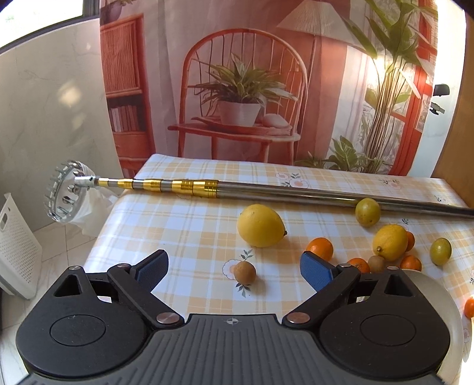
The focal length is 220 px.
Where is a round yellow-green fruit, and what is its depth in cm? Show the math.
Pixel: (260, 226)
Opposite edges: (243, 209), (276, 242)
Size in the image = sqrt((276 - 243)^2 + (242 - 209)^2) = 47 px
Physical size: about 6.1 cm
Depth = focal length * physical size / size in the image = 220 * 6.1 / 47 = 28.6 cm
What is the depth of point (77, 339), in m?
0.041
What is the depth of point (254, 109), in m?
0.688
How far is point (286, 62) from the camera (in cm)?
57.5
